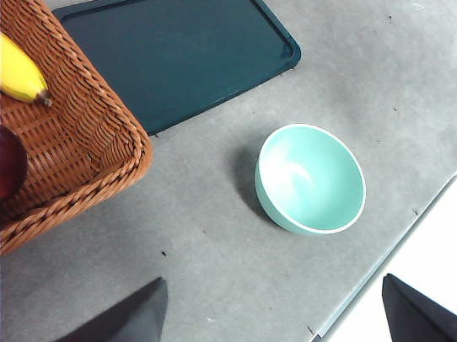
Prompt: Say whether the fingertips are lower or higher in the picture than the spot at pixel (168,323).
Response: higher

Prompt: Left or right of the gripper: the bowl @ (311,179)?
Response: right

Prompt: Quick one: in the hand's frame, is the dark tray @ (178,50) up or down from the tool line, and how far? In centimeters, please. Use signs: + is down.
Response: -7.1

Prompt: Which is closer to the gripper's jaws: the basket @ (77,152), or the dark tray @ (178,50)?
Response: basket

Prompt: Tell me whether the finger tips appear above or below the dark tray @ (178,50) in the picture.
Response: below

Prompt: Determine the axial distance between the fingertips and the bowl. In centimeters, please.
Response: 32.3

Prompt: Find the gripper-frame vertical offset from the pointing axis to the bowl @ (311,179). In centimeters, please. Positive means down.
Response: 7.1

